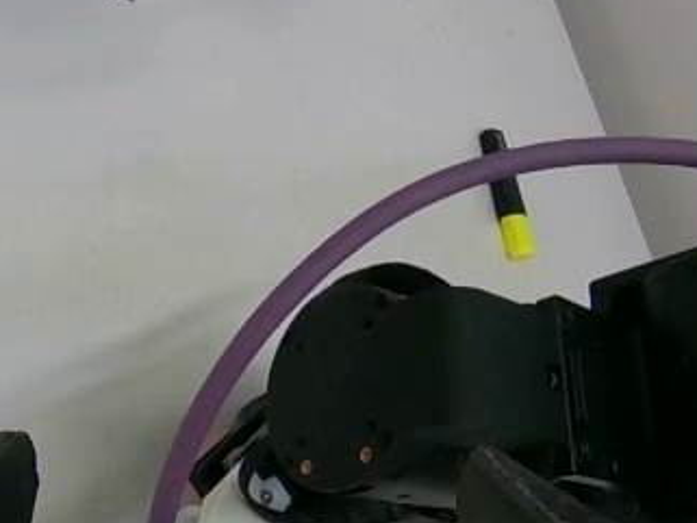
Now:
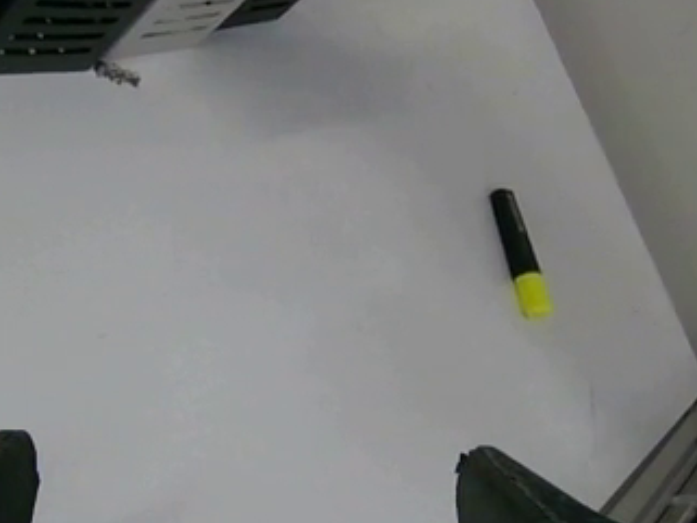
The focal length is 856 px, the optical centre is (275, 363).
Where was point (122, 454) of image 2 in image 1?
[112, 371]
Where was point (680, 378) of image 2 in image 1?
hidden
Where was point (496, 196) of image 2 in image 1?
[485, 135]
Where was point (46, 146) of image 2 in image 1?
[40, 56]
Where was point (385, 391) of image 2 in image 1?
hidden
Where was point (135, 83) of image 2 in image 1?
out of view
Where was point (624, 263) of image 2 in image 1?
[607, 211]
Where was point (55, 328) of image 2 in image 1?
[47, 242]
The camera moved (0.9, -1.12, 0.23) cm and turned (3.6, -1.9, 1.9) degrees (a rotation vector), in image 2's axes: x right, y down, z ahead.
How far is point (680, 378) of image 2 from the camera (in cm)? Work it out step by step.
In image 1: hidden, so can't triangulate
Depth by eye ≈ 81.5 cm
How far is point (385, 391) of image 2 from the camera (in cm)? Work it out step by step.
In image 1: hidden, so can't triangulate
Depth by eye ≈ 52.4 cm
